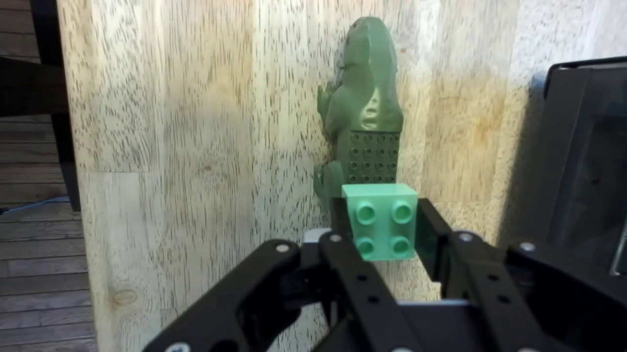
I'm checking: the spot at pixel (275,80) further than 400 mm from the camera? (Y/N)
N.
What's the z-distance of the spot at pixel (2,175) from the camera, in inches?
40.0 in.
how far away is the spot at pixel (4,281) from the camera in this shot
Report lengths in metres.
1.083 m.
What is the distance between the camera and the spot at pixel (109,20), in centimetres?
20.7 cm.
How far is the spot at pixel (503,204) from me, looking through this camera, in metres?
0.299 m.
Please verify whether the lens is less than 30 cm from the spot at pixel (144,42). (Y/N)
Y.
